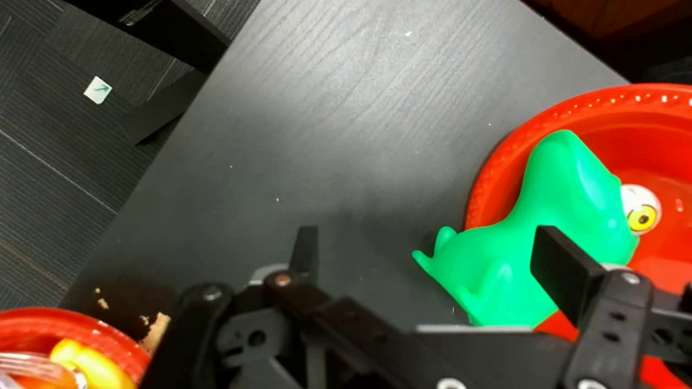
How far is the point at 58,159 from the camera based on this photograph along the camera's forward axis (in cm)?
98.5

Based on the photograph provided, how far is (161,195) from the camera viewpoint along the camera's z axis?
273 mm

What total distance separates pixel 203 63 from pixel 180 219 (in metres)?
0.540

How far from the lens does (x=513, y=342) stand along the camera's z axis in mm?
92

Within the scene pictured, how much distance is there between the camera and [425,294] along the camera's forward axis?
28.2 centimetres

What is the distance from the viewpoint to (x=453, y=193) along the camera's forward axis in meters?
0.274

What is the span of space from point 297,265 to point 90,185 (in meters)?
1.070

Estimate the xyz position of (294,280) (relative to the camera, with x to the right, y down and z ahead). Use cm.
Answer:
(-1.6, 2.5, 11.5)

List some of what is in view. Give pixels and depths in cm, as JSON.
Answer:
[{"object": "bowl", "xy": [654, 143], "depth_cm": 22.3}, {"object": "toy", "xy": [503, 264], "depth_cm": 21.8}]

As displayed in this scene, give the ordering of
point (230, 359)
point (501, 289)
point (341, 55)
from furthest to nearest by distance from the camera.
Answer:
point (341, 55) > point (501, 289) > point (230, 359)

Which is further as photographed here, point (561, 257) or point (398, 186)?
point (398, 186)

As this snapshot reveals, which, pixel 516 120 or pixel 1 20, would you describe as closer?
pixel 516 120

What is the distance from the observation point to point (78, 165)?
0.984 m

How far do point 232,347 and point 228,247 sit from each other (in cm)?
17.8

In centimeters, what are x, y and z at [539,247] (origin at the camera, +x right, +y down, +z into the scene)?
(7.4, 2.0, 15.4)

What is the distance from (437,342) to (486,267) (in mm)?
144

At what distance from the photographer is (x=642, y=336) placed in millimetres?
86

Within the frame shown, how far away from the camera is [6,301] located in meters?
1.041
